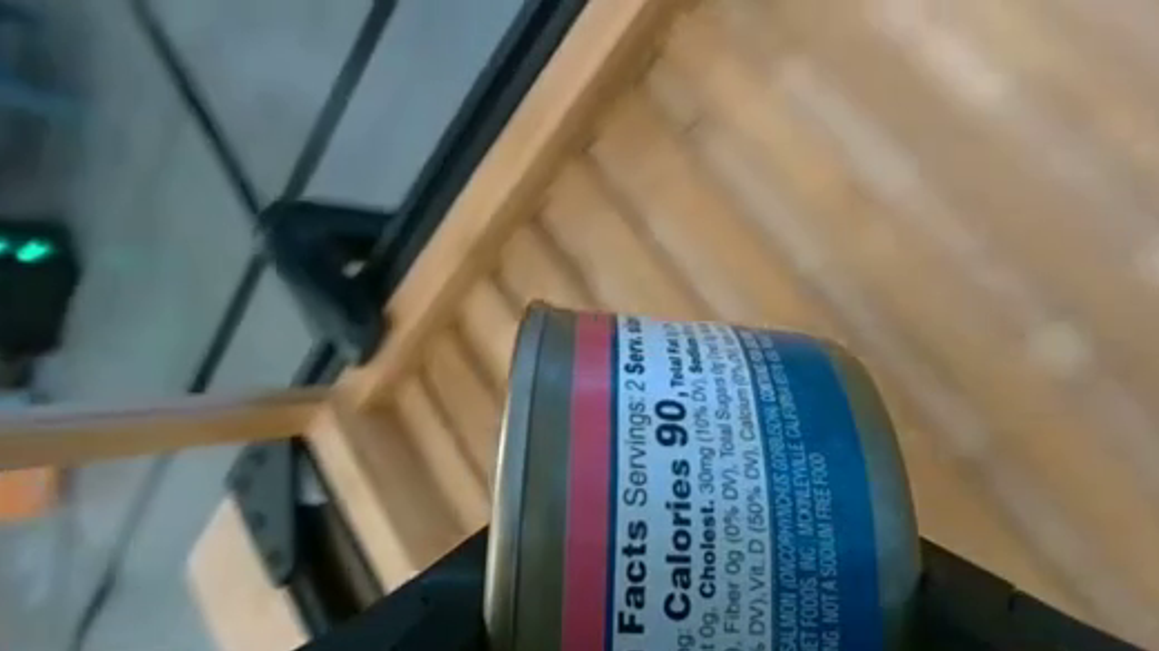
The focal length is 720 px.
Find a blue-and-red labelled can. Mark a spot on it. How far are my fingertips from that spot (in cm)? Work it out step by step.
Where the fingertips would meet: at (670, 534), depth ≈ 11.0 cm
Blue-and-red labelled can: at (703, 545), depth ≈ 7.1 cm
Ahead = object depth - fingertip depth = 7.1 - 11.0 = -3.9 cm
Right of the fingertips ≈ 0.0 cm
Down from the fingertips ≈ -0.5 cm
Total distance = √(ahead² + right² + down²) = √((-3.9)² + 0.0² + (-0.5)²) = 3.9 cm
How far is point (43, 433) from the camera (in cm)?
20.9
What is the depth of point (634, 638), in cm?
6.9
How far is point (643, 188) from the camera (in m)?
0.21
